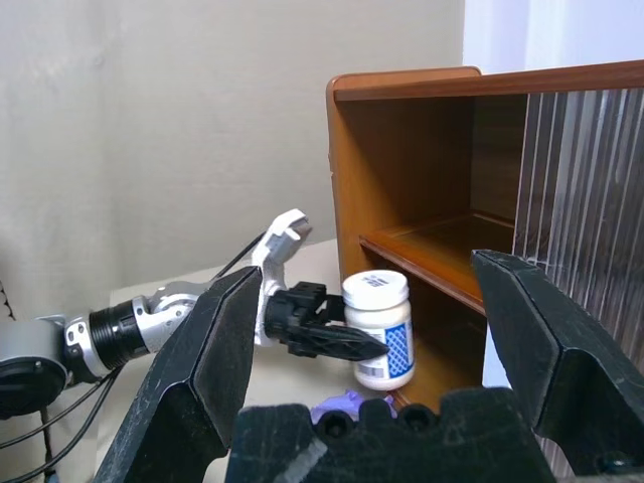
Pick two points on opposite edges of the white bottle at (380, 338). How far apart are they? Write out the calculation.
True size: about 10.2 cm
Opposite edges: (373, 271), (386, 389)
Apparent size = sqrt((386 - 373)^2 + (389 - 271)^2) = 119 px
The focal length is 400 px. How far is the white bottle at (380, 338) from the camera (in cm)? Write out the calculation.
Depth = focal length * true size / apparent size = 400 * 10.2 / 119 = 34.3 cm
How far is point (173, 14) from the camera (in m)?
0.68
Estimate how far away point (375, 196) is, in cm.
39.7
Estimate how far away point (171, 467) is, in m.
0.07
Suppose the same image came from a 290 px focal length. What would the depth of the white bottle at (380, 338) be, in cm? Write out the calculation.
Depth = focal length * true size / apparent size = 290 * 10.2 / 119 = 24.9 cm
